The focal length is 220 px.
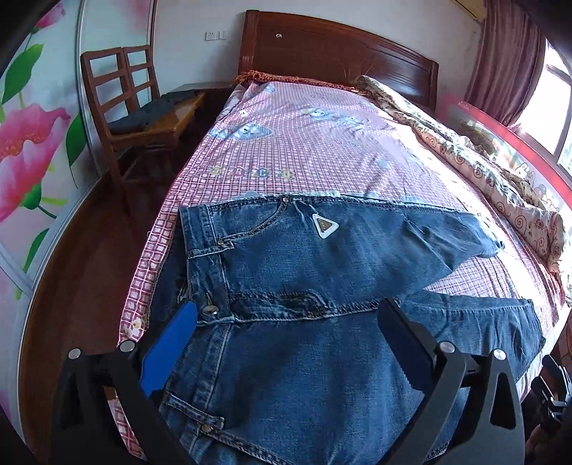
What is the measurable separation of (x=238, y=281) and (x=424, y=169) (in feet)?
2.504

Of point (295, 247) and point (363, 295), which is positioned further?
point (295, 247)

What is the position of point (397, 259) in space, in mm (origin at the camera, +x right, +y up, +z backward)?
(161, -28, -288)

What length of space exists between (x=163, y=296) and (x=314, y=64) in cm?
178.6

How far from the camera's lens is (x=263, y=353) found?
0.172 m

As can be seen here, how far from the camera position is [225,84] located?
1.313 m

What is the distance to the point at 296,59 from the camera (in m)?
1.230

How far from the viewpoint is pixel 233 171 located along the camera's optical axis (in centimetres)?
40.7

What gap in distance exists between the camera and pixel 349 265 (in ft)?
0.878

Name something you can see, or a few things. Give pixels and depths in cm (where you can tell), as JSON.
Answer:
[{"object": "wooden chair", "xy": [122, 104]}, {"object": "pink checked sheet", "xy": [307, 143], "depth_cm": 57.4}]

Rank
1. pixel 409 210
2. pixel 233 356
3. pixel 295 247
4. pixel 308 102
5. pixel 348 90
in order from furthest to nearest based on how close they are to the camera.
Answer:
1. pixel 348 90
2. pixel 308 102
3. pixel 409 210
4. pixel 295 247
5. pixel 233 356

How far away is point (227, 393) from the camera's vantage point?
0.469ft

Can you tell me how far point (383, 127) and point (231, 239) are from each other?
99.6 centimetres

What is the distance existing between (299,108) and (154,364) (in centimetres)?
98.7

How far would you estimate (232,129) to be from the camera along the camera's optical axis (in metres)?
0.571

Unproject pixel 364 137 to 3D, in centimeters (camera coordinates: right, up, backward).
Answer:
(29.6, 38.4, -72.6)

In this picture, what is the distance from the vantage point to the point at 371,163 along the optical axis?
55.7cm

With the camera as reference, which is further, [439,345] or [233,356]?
[233,356]
